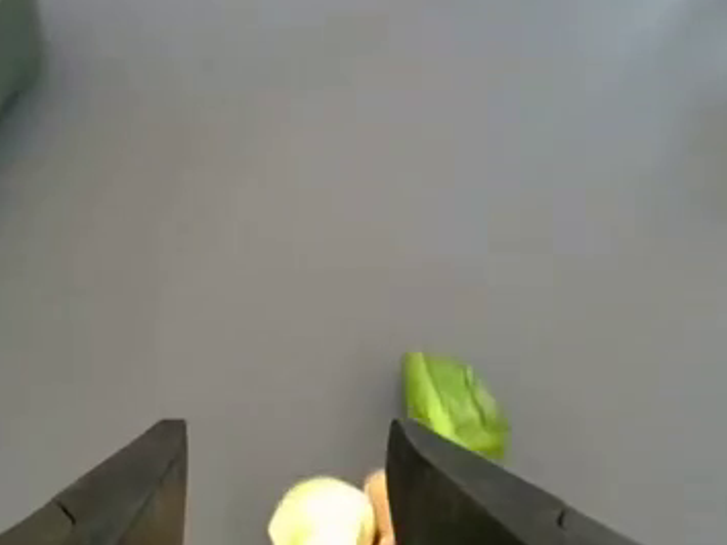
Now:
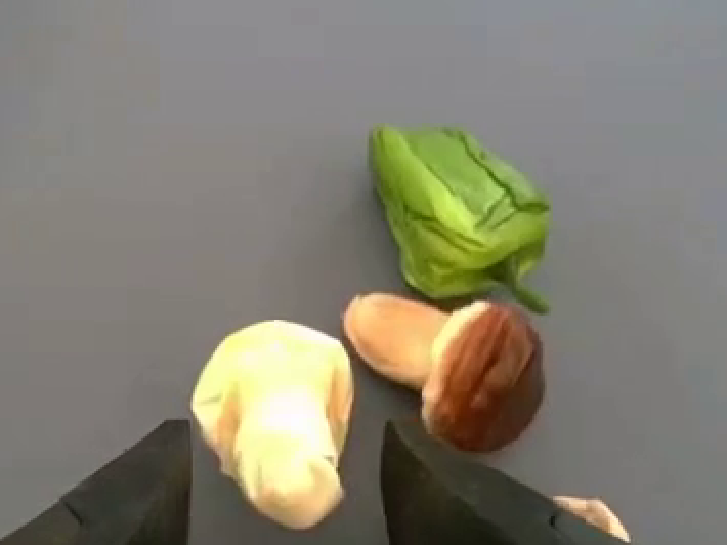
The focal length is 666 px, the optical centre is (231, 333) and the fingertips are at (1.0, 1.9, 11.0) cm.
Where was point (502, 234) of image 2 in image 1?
[474, 439]
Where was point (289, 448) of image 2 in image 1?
out of view
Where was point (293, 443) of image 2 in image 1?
out of view
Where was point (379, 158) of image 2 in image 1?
[401, 374]
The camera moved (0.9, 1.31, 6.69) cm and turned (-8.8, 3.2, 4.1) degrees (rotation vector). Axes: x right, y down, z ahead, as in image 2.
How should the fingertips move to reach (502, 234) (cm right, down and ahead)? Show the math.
Same point in image 1: (474, 439)
Lens distortion: small
With the camera's turn undone = (474, 439) rotated by (8.8, -3.2, -4.1) degrees = (433, 319)
Parallax in y = 319 - 234 = 85 px
Pixels from centre = 319 - 333 = -14 px
Depth = (focal length · move down - pixels from centre · move ahead) / parallax = (666 · 1.31 - (-14) · 6.69) / 85 = (872.46 - (-93.66)) / 85 = 966.12 / 85 = 11.4 cm
Right of the camera = (x - centre x) · depth / focal length = (502 - 231) · 11.4 / 666 = 4.6 cm
Down from the camera = (y - centre y) · depth / focal length = (234 - 333) · 11.4 / 666 = -1.7 cm
From the fingertips = (right, down, depth) - fingertips = (4.6, -1.7, 11.4) - (1.0, 1.9, 11.0) = (3.6, -3.6, 0.4) cm
Is that point where the fingertips would close? no
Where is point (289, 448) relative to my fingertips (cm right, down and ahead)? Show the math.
Same point in image 1: out of view, so can't triangulate
Depth by eye ≈ 9.9 cm
Right of the camera = (x - centre x) · depth / focal length = (289 - 231) · 9.9 / 666 = 0.9 cm
Down from the camera = (y - centre y) · depth / focal length = (448 - 333) · 9.9 / 666 = 1.7 cm
From the fingertips = (right, down, depth) - fingertips = (0.9, 1.7, 9.9) - (1.0, 1.9, 11.0) = (-0.1, -0.2, -1.1) cm
Is that point where the fingertips would close? yes
